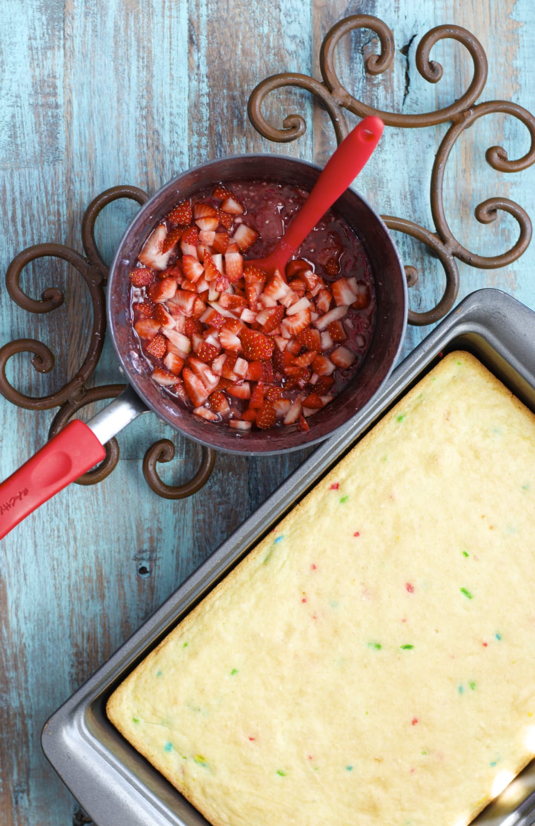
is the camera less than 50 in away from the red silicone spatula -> yes
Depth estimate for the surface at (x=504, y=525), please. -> The surface at (x=504, y=525) sits about 26.6 in away.
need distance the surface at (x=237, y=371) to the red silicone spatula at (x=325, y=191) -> roughly 5.6 in
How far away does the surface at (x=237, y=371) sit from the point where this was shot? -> About 26.8 in from the camera.
